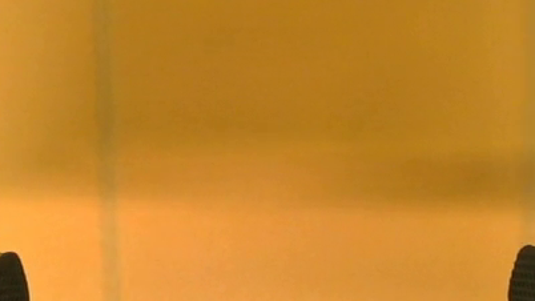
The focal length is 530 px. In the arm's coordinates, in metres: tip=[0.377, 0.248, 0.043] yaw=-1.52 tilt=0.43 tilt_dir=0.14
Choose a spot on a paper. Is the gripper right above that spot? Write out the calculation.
Paper: pixel (297, 159)
Spot straight below the gripper: (272, 223)
Error right in the image ≈ 0.006 m
Error up in the image ≈ 0.016 m
Image right, in the arm's axes = (cos(yaw), sin(yaw)) = (cos(-1.52), sin(-1.52)) = (0.051, -0.999)
Image up, in the arm's axes = (-sin(yaw), cos(yaw)) = (0.999, 0.051)
Move = error right × image right + error up × image up = 0.006 × (0.051, -0.999) + 0.016 × (0.999, 0.051) = (0.016, -0.005) m
Target = tip + move = (0.377, 0.248) + (0.016, -0.005) = (0.393, 0.243) m
Length of the move = √(0.016² + (-0.005)²) = 0.017 m
Lined up (within 0.02 m)? 0.017 < 0.02, so yes
